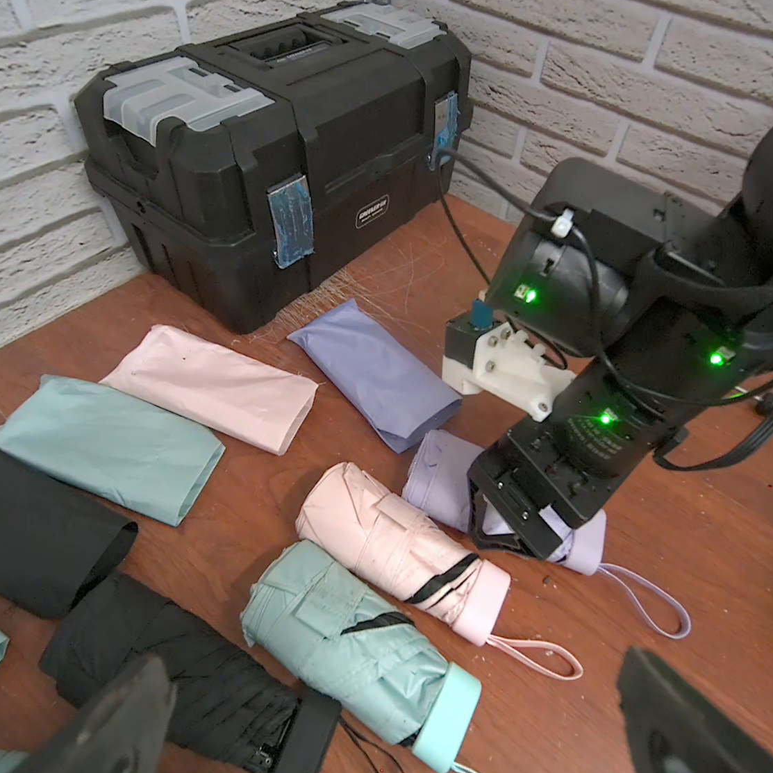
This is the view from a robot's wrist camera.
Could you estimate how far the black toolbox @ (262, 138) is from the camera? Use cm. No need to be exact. 38 cm
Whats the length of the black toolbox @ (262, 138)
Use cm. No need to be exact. 41 cm
